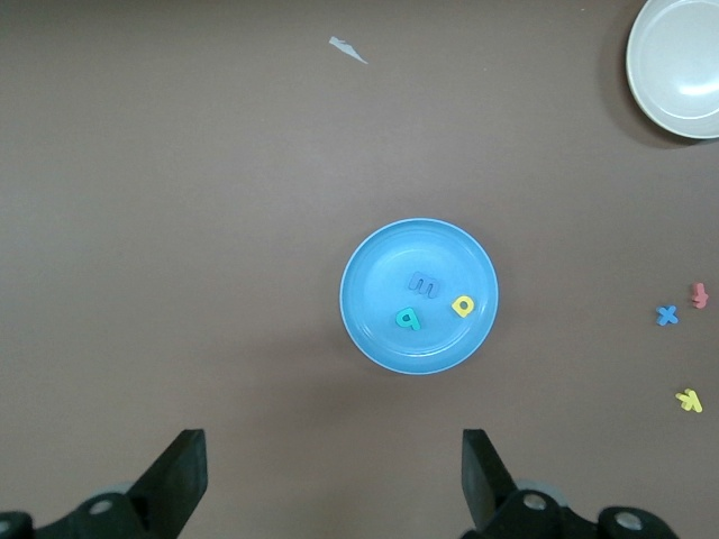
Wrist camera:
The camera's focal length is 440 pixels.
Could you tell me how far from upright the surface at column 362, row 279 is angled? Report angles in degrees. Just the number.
68
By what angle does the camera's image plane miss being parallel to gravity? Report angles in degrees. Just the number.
85
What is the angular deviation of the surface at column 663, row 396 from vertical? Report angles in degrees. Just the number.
90
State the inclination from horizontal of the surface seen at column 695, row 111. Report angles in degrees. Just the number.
6
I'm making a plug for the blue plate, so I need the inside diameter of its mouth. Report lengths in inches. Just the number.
7.3
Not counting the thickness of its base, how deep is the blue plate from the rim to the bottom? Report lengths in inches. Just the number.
0.8
